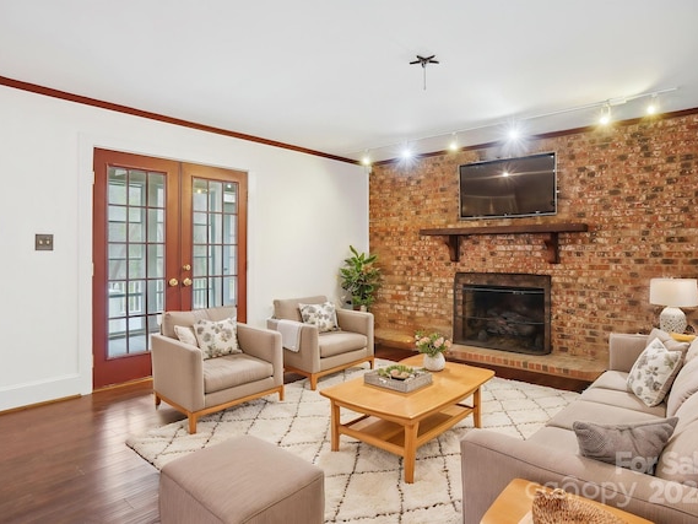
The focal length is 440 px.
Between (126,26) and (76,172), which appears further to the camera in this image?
(76,172)

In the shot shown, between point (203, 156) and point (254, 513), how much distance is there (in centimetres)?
397

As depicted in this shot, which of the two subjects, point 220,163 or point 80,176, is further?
point 220,163

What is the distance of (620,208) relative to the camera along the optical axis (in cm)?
462

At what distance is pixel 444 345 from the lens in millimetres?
3409

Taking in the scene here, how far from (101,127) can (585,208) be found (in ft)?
16.3

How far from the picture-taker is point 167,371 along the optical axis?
3389 millimetres

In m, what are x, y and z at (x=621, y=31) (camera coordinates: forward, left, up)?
(2.77, -1.71, 1.45)

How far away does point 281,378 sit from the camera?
12.5 feet

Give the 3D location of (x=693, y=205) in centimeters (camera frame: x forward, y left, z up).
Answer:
(423, -330, 54)

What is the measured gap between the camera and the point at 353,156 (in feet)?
20.9

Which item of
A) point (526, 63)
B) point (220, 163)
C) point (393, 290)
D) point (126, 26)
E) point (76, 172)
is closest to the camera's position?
point (126, 26)

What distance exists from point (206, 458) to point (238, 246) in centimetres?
350

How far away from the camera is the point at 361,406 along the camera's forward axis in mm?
2697

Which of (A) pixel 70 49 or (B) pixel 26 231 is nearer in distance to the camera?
(A) pixel 70 49

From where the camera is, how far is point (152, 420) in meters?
3.41

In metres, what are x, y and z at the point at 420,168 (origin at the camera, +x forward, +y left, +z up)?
(6.16, -0.99, 1.30)

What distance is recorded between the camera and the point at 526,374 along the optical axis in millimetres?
4673

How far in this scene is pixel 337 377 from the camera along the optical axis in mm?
4531

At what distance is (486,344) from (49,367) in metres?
4.64

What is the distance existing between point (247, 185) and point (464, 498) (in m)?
4.24

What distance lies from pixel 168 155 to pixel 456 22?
308 centimetres

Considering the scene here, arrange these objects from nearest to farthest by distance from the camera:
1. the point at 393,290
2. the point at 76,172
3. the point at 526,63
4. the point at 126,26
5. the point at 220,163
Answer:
the point at 126,26 → the point at 526,63 → the point at 76,172 → the point at 220,163 → the point at 393,290
